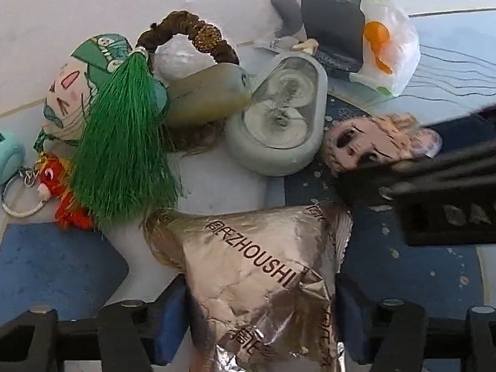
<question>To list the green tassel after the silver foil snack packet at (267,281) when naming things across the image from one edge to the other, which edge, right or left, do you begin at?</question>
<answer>right</answer>
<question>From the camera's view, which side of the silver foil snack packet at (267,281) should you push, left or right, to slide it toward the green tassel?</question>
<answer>right</answer>
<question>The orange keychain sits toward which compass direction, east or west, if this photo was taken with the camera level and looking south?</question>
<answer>east</answer>
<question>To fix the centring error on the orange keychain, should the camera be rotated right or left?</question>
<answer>left</answer>
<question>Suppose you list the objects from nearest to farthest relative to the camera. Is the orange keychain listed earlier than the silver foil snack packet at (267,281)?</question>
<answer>no</answer>
